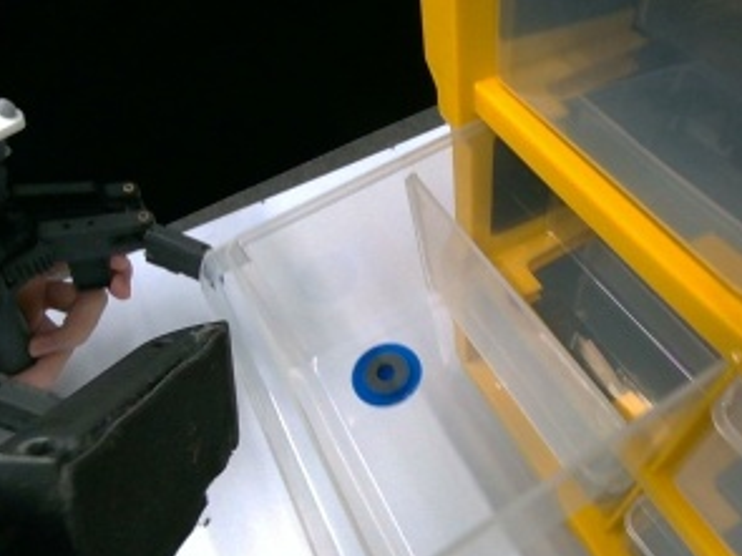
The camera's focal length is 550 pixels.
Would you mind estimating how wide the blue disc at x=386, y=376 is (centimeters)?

2.7 cm

